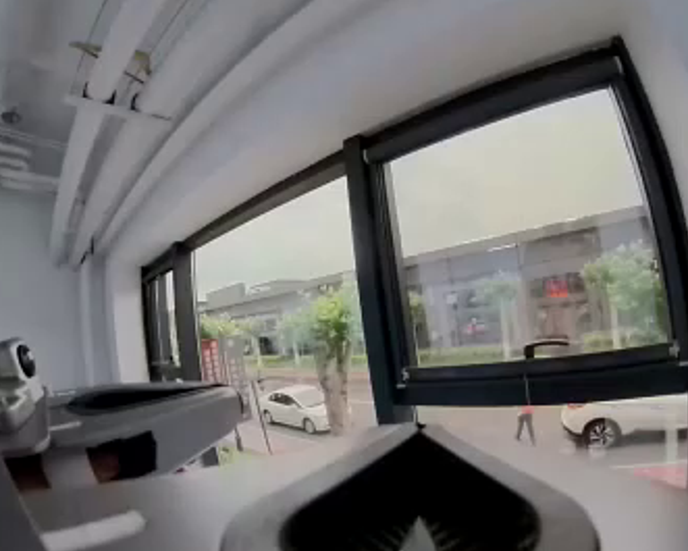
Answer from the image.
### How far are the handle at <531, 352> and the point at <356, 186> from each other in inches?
Around 29.7 inches.

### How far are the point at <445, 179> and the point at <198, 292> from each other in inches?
Around 71.6 inches.

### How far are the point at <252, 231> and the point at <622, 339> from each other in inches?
Around 63.6 inches.

